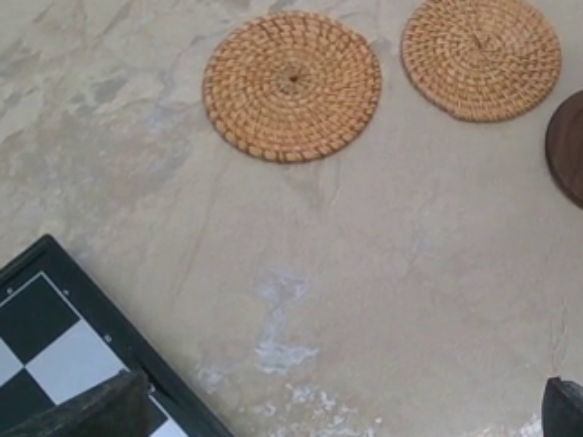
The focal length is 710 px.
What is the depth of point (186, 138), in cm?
41.7
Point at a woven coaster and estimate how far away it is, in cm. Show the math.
Pixel: (295, 85)
Opposite edges: (203, 87), (379, 87)
Apparent size = 379 - 203 = 176 px
Physical size ≈ 10.7 cm
Distance = focal length · physical size / apparent size = 710 · 10.7 / 176 = 43.2 cm
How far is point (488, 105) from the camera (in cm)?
42.2
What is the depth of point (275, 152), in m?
0.409
